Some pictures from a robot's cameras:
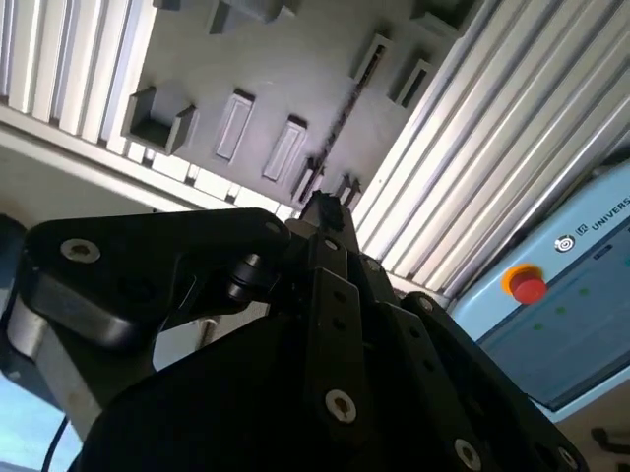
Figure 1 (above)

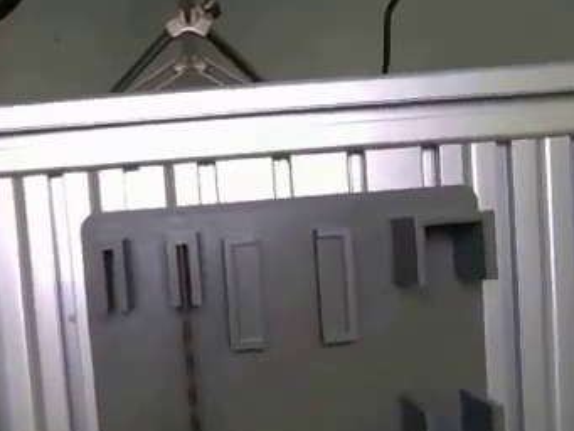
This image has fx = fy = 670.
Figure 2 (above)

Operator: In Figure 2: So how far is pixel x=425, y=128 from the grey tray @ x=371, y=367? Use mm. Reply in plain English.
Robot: About 129 mm, straight-line.
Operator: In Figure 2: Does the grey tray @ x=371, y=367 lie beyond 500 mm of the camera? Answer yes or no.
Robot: no
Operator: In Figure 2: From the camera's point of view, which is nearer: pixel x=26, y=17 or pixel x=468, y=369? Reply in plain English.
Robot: Pixel x=468, y=369 is closer.
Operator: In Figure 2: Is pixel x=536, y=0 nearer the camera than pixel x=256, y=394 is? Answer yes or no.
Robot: no
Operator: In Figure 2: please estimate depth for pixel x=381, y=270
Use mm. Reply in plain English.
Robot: Looks like 354 mm.
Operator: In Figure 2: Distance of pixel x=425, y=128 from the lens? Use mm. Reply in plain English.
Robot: About 370 mm from the camera.
